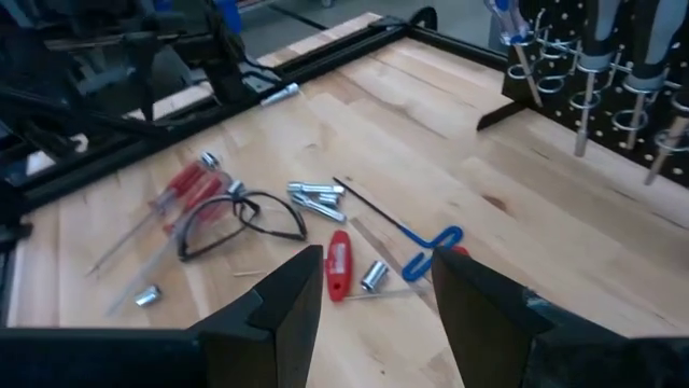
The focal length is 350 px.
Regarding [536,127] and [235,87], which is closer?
[536,127]

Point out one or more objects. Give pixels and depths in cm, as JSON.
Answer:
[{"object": "T-handle hex key", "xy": [419, 243], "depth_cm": 35.0}]

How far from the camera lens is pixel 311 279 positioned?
83mm

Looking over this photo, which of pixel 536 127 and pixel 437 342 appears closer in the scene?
pixel 437 342

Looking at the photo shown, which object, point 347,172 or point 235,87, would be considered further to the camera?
point 235,87

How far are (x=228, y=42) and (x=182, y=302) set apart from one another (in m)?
0.38

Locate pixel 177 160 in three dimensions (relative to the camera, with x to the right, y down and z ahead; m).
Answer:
(-0.260, -0.055, 0.533)

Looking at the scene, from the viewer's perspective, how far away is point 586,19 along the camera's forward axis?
300mm

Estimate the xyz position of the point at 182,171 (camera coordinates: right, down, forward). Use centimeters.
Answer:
(-22.4, -3.2, 47.4)

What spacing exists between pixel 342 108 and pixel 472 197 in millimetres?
267

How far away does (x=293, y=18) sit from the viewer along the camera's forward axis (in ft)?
10.74

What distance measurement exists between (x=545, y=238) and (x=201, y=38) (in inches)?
19.84

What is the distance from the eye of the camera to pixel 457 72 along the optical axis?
57.4cm

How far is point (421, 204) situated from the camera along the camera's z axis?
38.7cm

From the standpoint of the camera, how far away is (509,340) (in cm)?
6.5

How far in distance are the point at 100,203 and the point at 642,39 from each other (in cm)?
62.7

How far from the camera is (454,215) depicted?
0.37 m

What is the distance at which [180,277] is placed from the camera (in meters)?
0.37
